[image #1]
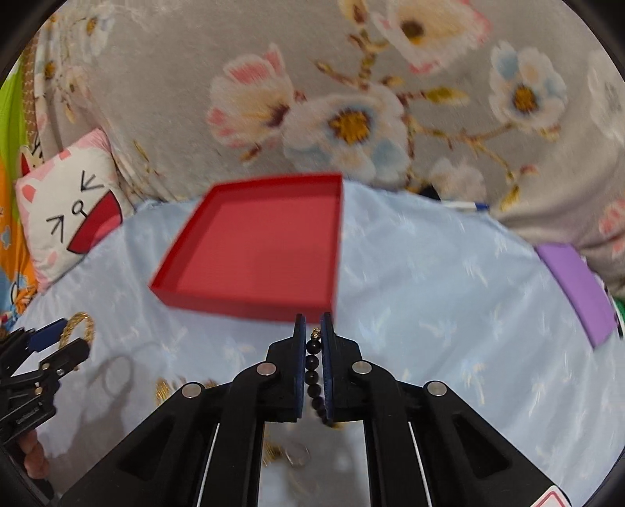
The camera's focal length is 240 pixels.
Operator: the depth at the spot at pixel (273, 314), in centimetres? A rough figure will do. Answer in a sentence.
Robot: From where the picture was taken, the spot at pixel (273, 314) is about 26 cm away.
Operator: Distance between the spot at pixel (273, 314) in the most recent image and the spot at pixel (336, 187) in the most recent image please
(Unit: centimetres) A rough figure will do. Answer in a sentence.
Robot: The spot at pixel (273, 314) in the most recent image and the spot at pixel (336, 187) in the most recent image sit about 24 cm from each other.
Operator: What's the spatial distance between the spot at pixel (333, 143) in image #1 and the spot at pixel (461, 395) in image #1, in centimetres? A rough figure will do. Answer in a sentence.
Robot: Between the spot at pixel (333, 143) in image #1 and the spot at pixel (461, 395) in image #1, the distance is 41 cm.
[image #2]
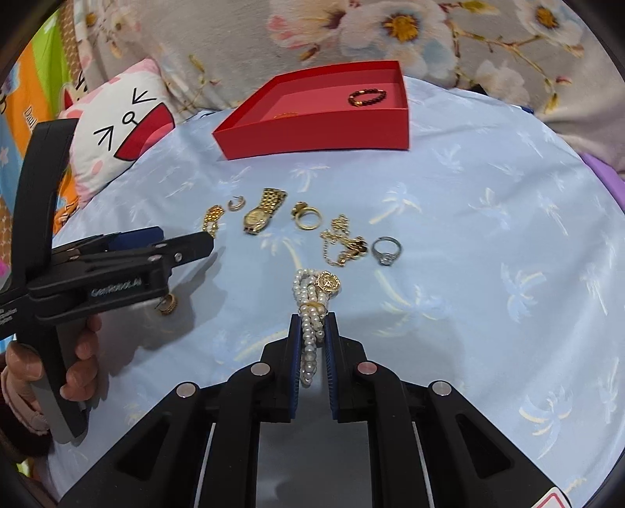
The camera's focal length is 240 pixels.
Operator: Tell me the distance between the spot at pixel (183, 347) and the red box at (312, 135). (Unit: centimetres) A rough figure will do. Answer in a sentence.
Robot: The actual distance between the spot at pixel (183, 347) and the red box at (312, 135) is close to 24 cm.
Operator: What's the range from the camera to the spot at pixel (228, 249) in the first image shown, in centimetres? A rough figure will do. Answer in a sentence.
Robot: The spot at pixel (228, 249) in the first image shown is at a depth of 36 cm.
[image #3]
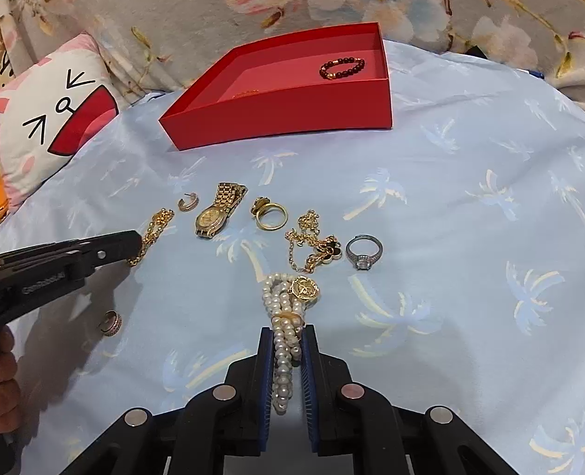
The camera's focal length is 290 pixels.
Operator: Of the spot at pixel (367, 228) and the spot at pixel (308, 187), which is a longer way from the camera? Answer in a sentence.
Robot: Between the spot at pixel (367, 228) and the spot at pixel (308, 187), the object deeper in the scene is the spot at pixel (308, 187).
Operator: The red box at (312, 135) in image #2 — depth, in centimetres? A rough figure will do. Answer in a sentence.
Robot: Along the camera's viewing axis, the red box at (312, 135) in image #2 is 24 cm out.
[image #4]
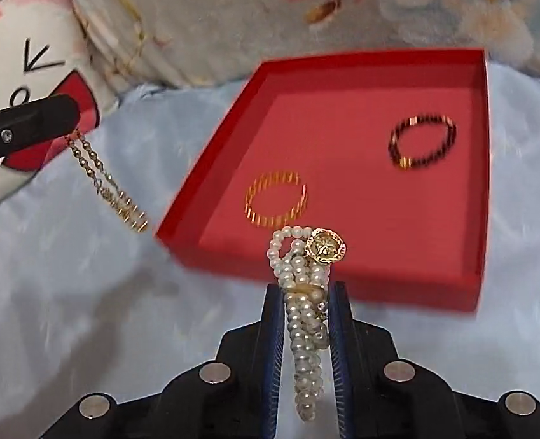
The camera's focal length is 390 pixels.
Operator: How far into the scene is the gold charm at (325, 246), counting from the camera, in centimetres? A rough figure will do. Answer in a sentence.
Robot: From the viewpoint of this photo, the gold charm at (325, 246) is 13 cm away.
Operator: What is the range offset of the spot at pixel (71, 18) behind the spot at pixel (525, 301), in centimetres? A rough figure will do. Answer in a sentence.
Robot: The spot at pixel (71, 18) sits deeper in the scene than the spot at pixel (525, 301), by 35 cm.
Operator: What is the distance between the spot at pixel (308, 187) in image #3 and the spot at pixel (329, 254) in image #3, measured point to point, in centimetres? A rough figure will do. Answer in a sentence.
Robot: Between the spot at pixel (308, 187) in image #3 and the spot at pixel (329, 254) in image #3, the distance is 7 cm.
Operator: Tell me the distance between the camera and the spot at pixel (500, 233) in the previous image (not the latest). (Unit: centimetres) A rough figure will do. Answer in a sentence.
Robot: The spot at pixel (500, 233) in the previous image (not the latest) has a depth from the camera of 14 cm.
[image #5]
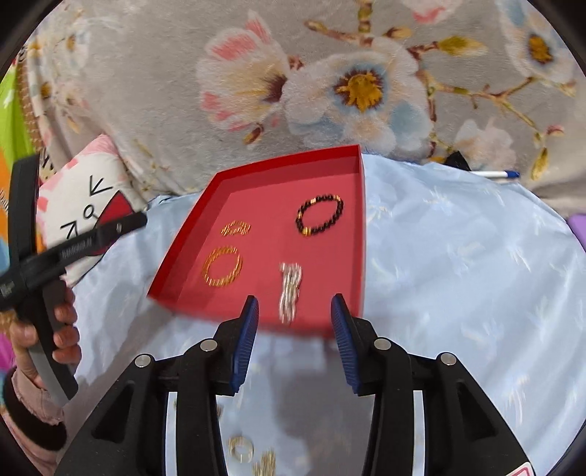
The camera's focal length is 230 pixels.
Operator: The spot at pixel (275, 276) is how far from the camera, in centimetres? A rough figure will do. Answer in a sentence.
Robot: Measured from the camera, the spot at pixel (275, 276) is 25 cm away.
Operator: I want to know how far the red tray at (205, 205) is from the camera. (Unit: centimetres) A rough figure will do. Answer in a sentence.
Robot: The camera is separated from the red tray at (205, 205) by 34 cm.
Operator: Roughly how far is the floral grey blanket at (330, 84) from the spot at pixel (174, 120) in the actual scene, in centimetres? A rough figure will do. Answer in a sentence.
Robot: The straight-line distance between the floral grey blanket at (330, 84) and the spot at pixel (174, 120) is 30 cm.
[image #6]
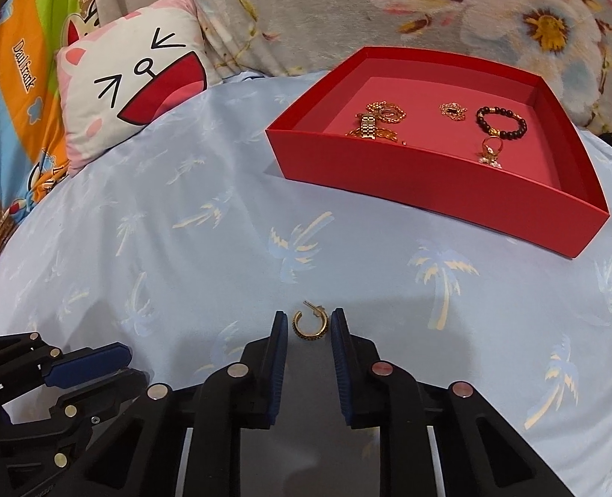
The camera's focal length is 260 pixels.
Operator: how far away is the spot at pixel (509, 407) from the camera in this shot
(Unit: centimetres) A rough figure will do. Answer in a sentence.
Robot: The depth at the spot at pixel (509, 407) is 8 cm.
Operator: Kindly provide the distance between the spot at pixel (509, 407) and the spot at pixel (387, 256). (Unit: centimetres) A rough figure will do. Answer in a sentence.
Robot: The spot at pixel (387, 256) lies at a distance from the spot at pixel (509, 407) of about 11 cm.
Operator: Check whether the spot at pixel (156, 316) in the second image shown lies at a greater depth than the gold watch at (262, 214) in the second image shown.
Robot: No
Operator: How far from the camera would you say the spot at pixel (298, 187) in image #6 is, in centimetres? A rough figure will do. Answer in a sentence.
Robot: From where the picture was taken, the spot at pixel (298, 187) in image #6 is about 20 cm away.
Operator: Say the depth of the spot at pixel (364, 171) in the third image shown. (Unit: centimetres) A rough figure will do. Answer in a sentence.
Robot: Seen from the camera, the spot at pixel (364, 171) in the third image shown lies at a depth of 21 cm.
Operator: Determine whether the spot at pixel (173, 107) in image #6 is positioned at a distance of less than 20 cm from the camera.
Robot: No
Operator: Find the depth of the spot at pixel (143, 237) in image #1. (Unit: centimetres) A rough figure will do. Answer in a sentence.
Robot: The spot at pixel (143, 237) in image #1 has a depth from the camera of 42 cm.
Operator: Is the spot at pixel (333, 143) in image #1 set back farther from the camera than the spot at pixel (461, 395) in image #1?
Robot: Yes
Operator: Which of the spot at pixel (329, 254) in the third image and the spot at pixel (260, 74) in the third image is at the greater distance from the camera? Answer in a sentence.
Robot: Between the spot at pixel (260, 74) in the third image and the spot at pixel (329, 254) in the third image, the one that lies farther from the camera is the spot at pixel (260, 74) in the third image.
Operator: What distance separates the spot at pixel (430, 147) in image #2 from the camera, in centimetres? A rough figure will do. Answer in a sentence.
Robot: The distance from the camera to the spot at pixel (430, 147) in image #2 is 23 cm.
